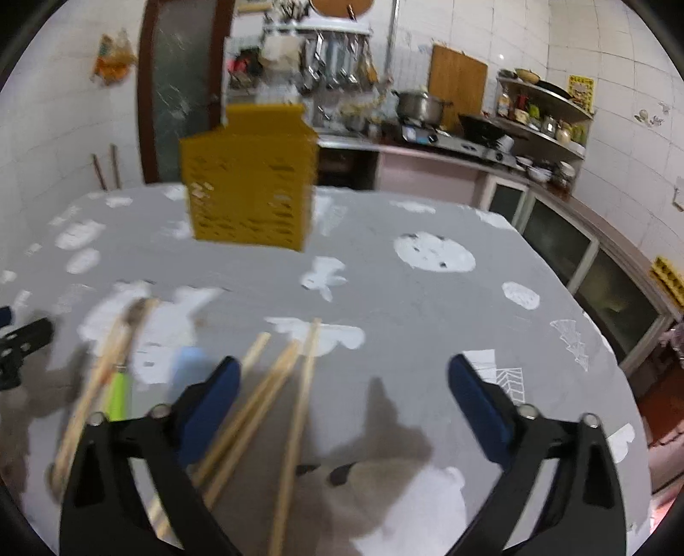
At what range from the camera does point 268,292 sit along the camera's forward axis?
0.790 ft

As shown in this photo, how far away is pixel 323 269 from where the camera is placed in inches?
10.91

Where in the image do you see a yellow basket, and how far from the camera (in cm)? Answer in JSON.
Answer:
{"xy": [248, 188], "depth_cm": 26.0}

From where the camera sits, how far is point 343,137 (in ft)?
3.449

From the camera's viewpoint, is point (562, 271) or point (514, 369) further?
point (562, 271)

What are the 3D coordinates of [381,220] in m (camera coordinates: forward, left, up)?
(0.377, -0.057, 0.089)

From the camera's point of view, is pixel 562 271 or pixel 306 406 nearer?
pixel 306 406

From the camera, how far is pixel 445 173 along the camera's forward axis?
3.663 ft

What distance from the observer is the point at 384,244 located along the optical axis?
1.072 ft

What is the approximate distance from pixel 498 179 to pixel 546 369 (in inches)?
49.10

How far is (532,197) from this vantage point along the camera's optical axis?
1121 millimetres

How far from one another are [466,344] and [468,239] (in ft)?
0.708

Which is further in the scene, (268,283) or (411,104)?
(411,104)

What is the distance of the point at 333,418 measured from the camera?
0.154 m

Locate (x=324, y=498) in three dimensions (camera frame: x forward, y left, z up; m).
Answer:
(0.112, 0.010, -0.123)

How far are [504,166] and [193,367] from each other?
1.561 metres

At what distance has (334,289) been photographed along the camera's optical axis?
0.834 ft

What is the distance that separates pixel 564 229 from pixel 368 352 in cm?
137.4

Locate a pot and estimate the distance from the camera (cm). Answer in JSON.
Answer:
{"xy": [417, 105], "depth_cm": 101.6}
